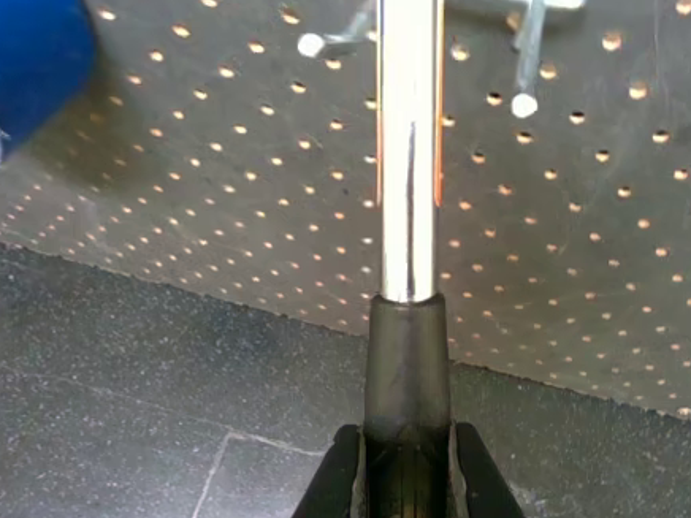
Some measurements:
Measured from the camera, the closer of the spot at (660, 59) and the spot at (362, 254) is the spot at (660, 59).
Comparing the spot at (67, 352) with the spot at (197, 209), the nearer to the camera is the spot at (197, 209).
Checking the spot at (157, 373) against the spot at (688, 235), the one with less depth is the spot at (688, 235).
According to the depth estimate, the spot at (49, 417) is 323mm from the camera.
